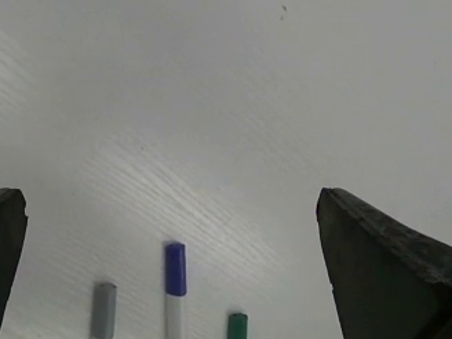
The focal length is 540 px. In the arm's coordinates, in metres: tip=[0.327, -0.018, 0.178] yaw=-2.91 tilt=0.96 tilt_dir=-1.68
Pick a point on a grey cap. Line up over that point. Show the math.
Grey cap: at (102, 310)
Where the gripper would land: (52, 168)
Error right in the image ≈ 0.027 m
Error up in the image ≈ -0.082 m
Image right, in the arm's axes = (cos(yaw), sin(yaw)) = (cos(-2.91), sin(-2.91)) = (-0.973, -0.230)
Image up, in the arm's axes = (-sin(yaw), cos(yaw)) = (0.230, -0.973)
Move = error right · image right + error up · image up = 0.027 · (-0.973, -0.230) + (-0.082) · (0.230, -0.973) = (-0.045, 0.074) m
Goal = tip + move = (0.327, -0.018) + (-0.045, 0.074) = (0.282, 0.056) m
Length of the move = √((-0.045)² + 0.074²) = 0.087 m
Lined up before moving (within 0.02 m)? 0.087 ≥ 0.02, so no
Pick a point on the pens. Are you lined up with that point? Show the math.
Pens: at (177, 273)
Where the gripper would land: (52, 168)
Error right in the image ≈ 0.073 m
Error up in the image ≈ -0.065 m
Image right, in the arm's axes = (cos(yaw), sin(yaw)) = (cos(-2.91), sin(-2.91)) = (-0.973, -0.230)
Image up, in the arm's axes = (-sin(yaw), cos(yaw)) = (0.230, -0.973)
Move = error right · image right + error up · image up = 0.073 · (-0.973, -0.230) + (-0.065) · (0.230, -0.973) = (-0.086, 0.046) m
Goal = tip + move = (0.327, -0.018) + (-0.086, 0.046) = (0.241, 0.028) m
Length of the move = √((-0.086)² + 0.046²) = 0.098 m
Lined up (within 0.02 m)? 0.098 ≥ 0.02, so no
